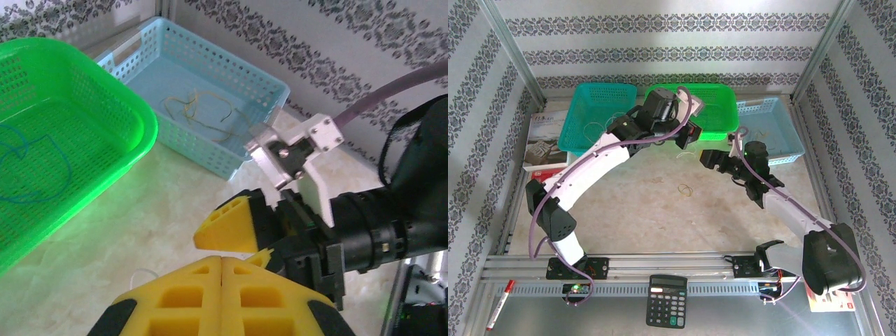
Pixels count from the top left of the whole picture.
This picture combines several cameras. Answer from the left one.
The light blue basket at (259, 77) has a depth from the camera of 52.1 centimeters.
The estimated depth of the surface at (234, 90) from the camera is 57.0 centimeters.
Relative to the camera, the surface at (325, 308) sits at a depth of 6.1 centimeters.
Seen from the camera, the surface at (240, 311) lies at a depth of 6.0 centimeters.
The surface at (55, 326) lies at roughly 32.2 centimeters from the camera.
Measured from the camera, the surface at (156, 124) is 38.0 centimeters away.
